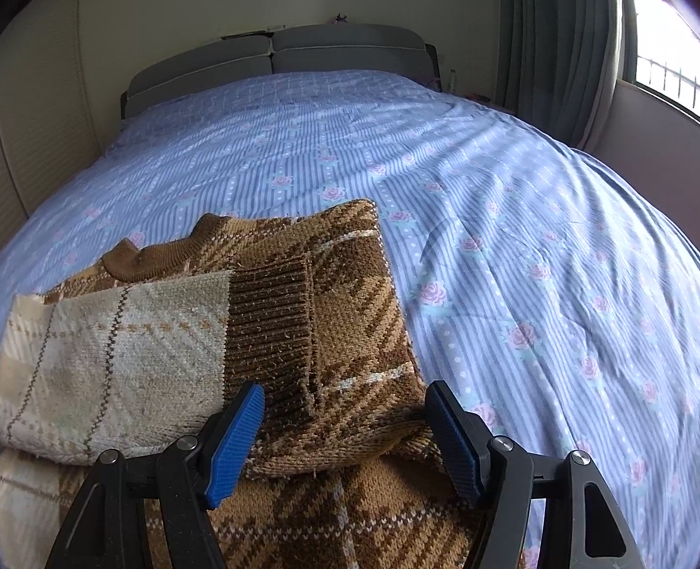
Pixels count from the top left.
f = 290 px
1. What's farther from the viewpoint: the spot at (466, 291) or the spot at (356, 282)?
the spot at (466, 291)
2. Guess how far the spot at (302, 499) is from the lens. Round it. Write numbers in words.
four inches
3. Need depth of the spot at (399, 368) from the camera. Round it. Write numbers in words.
five inches
4. Tell me the distance between the spot at (263, 413) and the spot at (356, 282). Round it. Write numbers in words.
three inches
5. What is the distance between the spot at (302, 499) and the spot at (466, 291), measured point to point? Round it. Write numbers in words.
six inches
